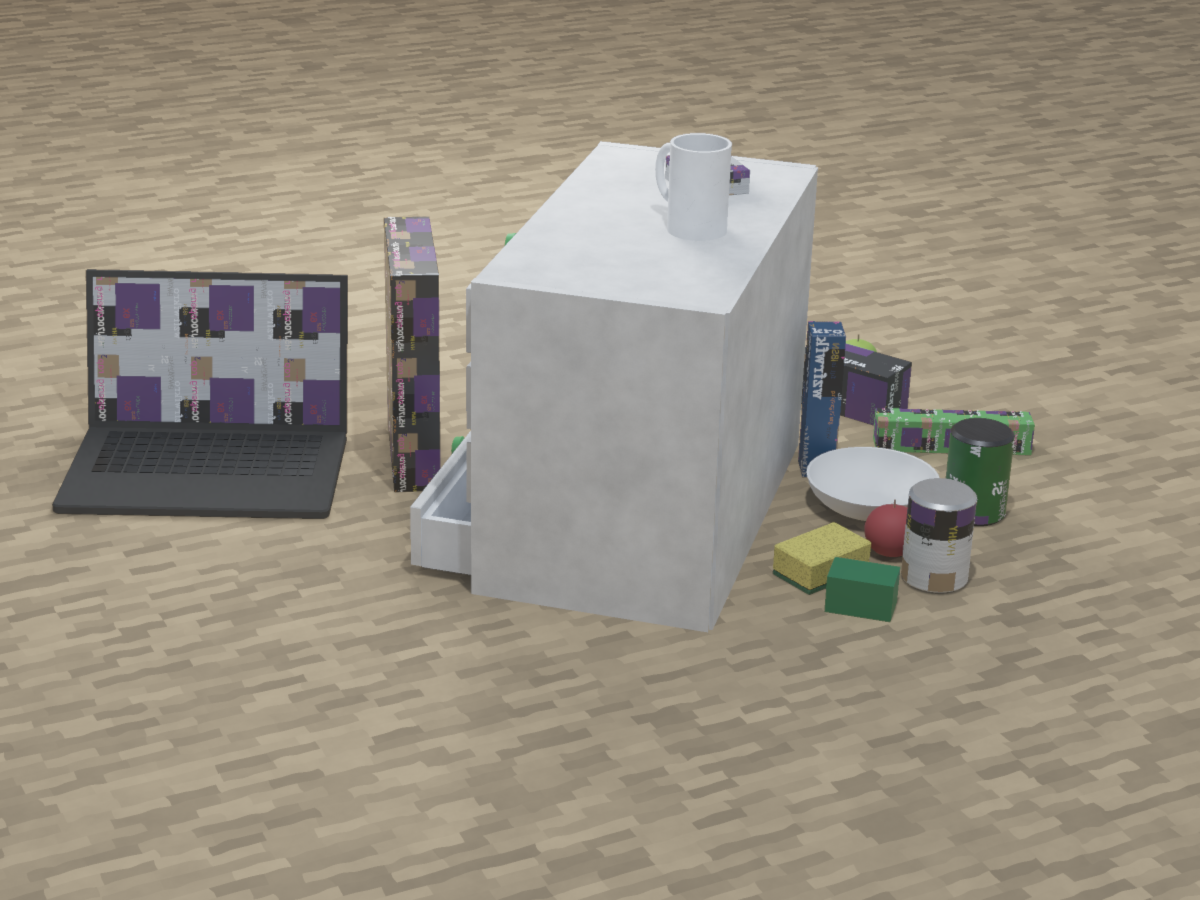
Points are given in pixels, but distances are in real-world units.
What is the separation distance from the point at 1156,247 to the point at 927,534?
1.231 m

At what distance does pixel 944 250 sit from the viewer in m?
3.387

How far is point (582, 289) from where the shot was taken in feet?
7.279

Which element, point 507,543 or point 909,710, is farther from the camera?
point 507,543

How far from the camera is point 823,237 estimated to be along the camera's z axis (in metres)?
3.426

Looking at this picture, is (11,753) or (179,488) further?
(179,488)

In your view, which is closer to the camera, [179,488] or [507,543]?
[507,543]

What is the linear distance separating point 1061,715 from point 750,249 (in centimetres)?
58.5

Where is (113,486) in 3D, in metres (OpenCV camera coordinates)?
(-0.573, 0.043, 2.571)

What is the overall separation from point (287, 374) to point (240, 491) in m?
0.202

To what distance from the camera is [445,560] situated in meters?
2.403

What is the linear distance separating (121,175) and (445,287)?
2.402 feet

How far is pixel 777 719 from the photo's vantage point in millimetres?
2176

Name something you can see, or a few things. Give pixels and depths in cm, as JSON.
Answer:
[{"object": "can", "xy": [982, 464], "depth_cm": 252.0}, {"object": "mug", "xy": [696, 185], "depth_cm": 232.7}]

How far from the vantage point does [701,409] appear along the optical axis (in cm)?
221.7

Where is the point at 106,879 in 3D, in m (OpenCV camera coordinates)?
(-0.433, 0.377, 1.918)

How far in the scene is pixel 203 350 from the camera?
8.858 feet

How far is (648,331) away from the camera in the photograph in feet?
7.207
